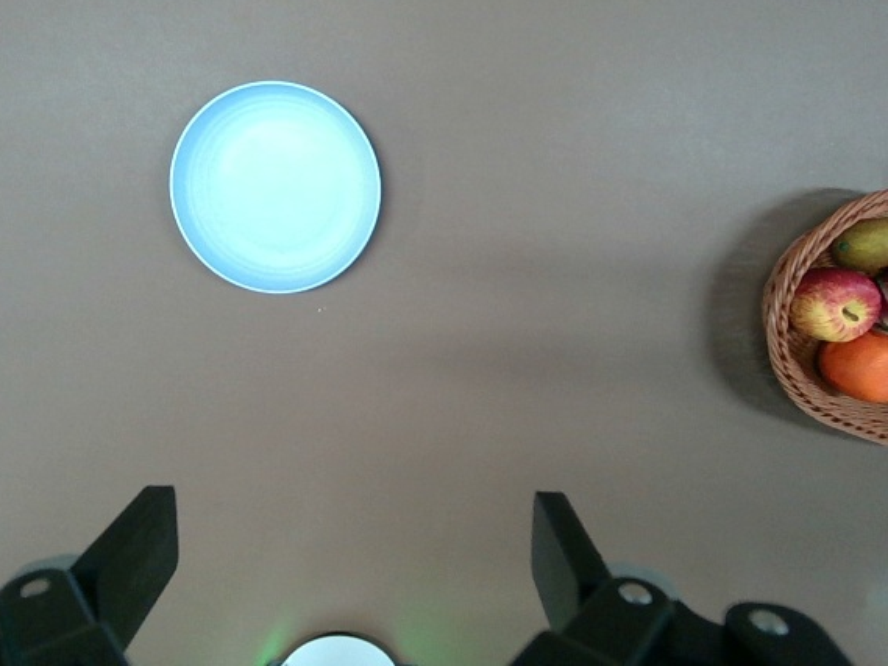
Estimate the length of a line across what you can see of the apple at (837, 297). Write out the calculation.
True size ≈ 7.0 cm
Opposite edges: (827, 341), (845, 269)
Size in pixels = √((845 - 827)² + (341 - 269)²) = 74 px
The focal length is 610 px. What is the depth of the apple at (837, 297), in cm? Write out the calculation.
Distance = focal length · true size / size in pixels = 610 · 7.0 / 74 = 57.7 cm
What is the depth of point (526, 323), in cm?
62.7
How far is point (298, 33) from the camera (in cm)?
56.2
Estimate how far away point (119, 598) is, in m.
0.119
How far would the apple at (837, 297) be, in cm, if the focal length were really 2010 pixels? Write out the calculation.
Distance = focal length · true size / size in pixels = 2010 · 7.0 / 74 = 190.1 cm
